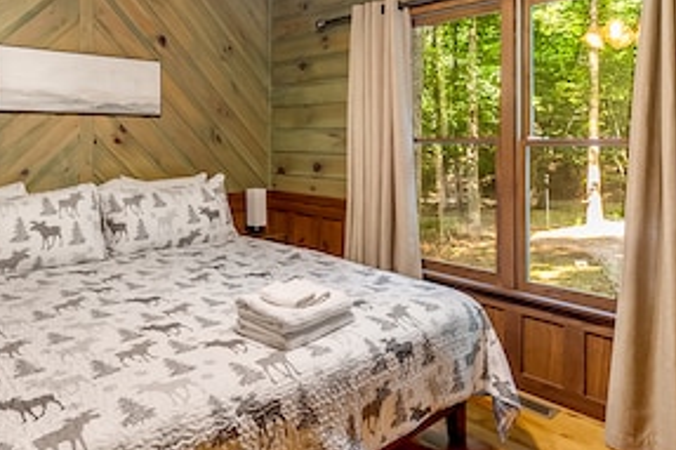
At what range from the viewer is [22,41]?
277 centimetres

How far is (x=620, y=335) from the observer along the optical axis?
8.42 ft

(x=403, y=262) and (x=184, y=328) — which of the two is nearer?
(x=184, y=328)

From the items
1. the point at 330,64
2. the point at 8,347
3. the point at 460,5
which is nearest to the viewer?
the point at 8,347

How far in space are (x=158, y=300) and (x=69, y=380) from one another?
2.23ft

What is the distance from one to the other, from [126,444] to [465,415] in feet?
5.42

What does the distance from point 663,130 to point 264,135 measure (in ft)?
8.24

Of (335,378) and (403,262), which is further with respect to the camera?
(403,262)

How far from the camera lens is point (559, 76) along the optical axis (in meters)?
2.91

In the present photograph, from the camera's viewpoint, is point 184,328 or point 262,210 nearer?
point 184,328

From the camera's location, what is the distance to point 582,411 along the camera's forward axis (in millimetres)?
2884

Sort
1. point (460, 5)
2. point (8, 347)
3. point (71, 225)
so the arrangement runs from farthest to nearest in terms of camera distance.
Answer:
point (460, 5) > point (71, 225) > point (8, 347)

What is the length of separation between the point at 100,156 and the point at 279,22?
1647 millimetres

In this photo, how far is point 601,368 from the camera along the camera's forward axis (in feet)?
9.22

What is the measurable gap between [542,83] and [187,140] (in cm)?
215

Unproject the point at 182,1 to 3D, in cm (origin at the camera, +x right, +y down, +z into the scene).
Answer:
(-104, -149, 343)

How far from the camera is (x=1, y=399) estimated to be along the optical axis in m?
1.35

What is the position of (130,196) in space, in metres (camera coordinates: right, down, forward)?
(-1.13, -0.17, 2.89)

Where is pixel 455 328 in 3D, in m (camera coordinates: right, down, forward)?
(0.41, 0.35, 2.24)

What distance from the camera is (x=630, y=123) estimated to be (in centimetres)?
252

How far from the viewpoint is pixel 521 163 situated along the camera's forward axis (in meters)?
2.98

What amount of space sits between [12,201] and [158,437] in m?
1.68

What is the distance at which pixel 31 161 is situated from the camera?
2918 mm
